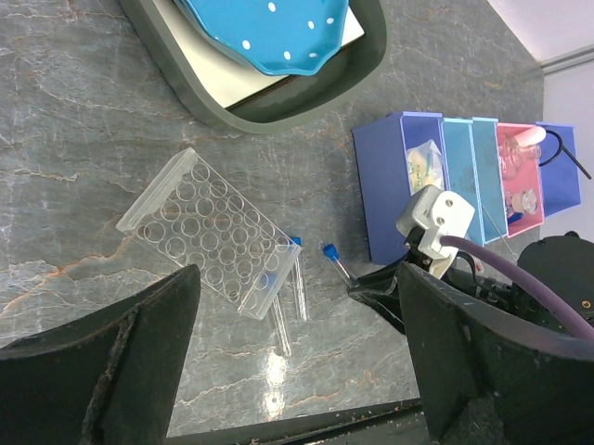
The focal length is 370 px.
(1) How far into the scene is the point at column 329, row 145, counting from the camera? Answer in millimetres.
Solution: roughly 410 millimetres
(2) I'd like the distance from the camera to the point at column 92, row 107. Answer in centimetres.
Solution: roughly 26.3 centimetres
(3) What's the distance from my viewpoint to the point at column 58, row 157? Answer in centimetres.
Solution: roughly 24.9 centimetres
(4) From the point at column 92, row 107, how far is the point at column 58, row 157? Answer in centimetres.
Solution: roughly 4.4 centimetres
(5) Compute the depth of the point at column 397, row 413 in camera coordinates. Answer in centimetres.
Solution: roughly 46.8 centimetres
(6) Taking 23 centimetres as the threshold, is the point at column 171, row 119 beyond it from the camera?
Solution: yes
